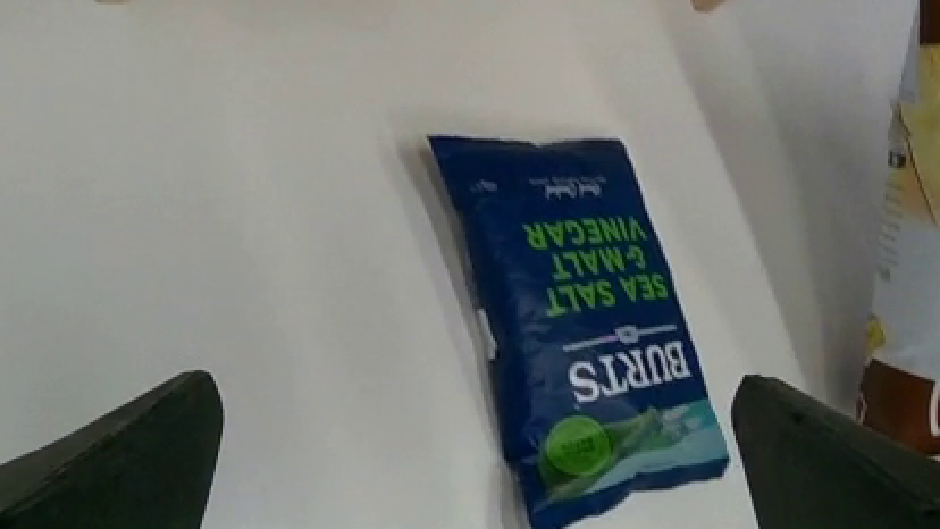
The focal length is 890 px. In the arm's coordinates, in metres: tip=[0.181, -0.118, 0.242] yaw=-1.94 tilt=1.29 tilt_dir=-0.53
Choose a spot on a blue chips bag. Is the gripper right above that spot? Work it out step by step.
Blue chips bag: pixel (605, 405)
Going straight down, the gripper lands at: (192, 526)
Gap right in the picture ≈ 0.175 m
Gap up in the picture ≈ 0.063 m
Picture right, in the arm's axes = (cos(yaw), sin(yaw)) = (cos(-1.94), sin(-1.94)) = (-0.361, -0.933)
Picture up, in the arm's axes = (-sin(yaw), cos(yaw)) = (0.933, -0.361)
Move = gap right × picture right + gap up × picture up = 0.175 × (-0.361, -0.933) + 0.063 × (0.933, -0.361) = (-0.004, -0.186) m
New position = tip + move = (0.181, -0.118) + (-0.004, -0.186) = (0.177, -0.304) m
Length of the move = √((-0.004)² + (-0.186)²) = 0.186 m
Lined up (within 0.02 m)? 0.186 ≥ 0.02, so no
